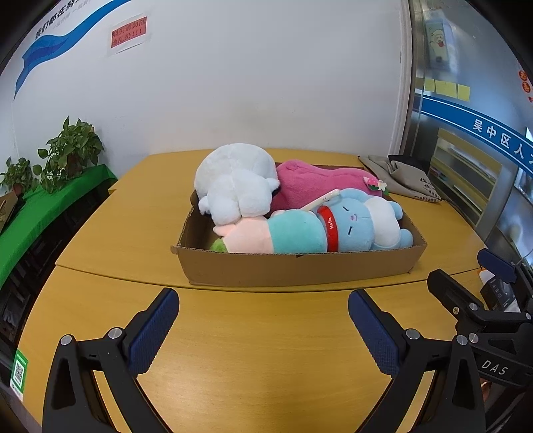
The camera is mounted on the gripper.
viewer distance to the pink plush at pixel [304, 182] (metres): 0.429
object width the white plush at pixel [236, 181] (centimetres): 15.6
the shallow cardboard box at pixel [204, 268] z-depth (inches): 11.8
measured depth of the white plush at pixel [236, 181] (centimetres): 32.8
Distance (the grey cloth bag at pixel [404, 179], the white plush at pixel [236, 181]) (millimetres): 675
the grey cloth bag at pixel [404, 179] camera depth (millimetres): 641
